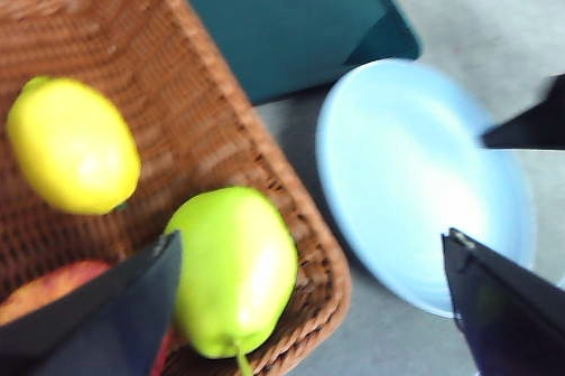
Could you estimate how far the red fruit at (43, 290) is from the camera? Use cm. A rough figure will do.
21
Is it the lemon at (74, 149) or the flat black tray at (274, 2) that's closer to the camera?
lemon
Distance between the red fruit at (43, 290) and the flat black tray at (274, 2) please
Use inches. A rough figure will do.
12
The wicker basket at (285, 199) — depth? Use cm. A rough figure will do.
30
